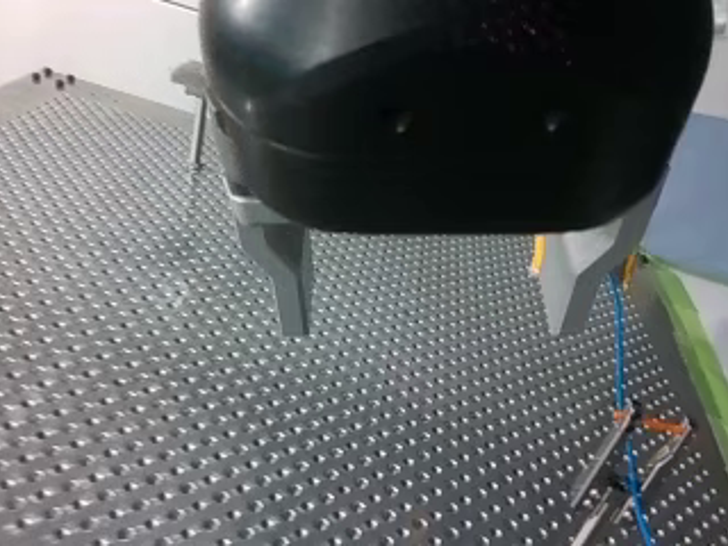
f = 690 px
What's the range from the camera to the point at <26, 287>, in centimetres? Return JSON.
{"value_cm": 52.1}
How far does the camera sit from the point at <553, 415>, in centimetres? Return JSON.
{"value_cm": 55.8}
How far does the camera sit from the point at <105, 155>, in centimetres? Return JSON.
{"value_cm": 74.5}
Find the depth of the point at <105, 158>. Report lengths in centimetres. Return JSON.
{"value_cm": 73.8}
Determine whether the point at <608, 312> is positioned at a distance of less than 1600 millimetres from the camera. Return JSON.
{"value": true}
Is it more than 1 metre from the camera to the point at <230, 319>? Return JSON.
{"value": false}
